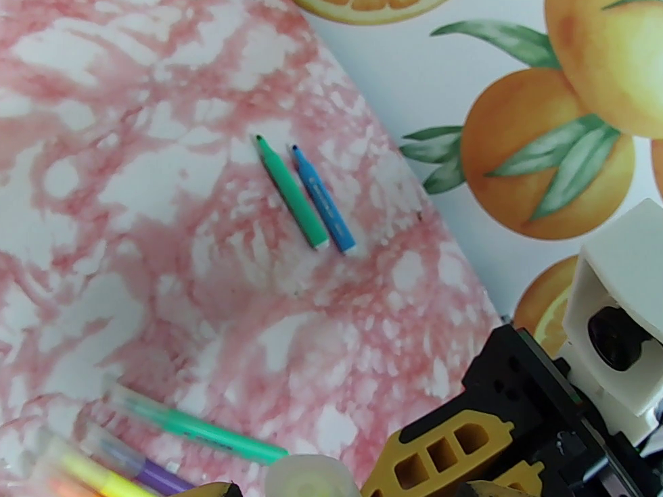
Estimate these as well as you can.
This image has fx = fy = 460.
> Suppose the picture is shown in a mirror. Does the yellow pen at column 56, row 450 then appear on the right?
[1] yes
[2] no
[1] yes
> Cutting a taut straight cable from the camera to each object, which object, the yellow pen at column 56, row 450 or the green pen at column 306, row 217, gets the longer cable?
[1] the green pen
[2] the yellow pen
[1] the green pen
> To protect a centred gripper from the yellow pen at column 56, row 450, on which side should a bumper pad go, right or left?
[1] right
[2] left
[2] left
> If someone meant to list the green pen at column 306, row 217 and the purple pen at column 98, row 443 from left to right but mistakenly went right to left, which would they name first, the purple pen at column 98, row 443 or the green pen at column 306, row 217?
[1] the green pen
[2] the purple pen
[1] the green pen
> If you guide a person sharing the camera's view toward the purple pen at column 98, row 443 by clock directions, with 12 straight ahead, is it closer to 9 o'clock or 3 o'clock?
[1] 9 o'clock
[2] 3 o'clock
[1] 9 o'clock
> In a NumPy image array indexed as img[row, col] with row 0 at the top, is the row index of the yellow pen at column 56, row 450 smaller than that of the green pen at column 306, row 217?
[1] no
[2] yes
[1] no
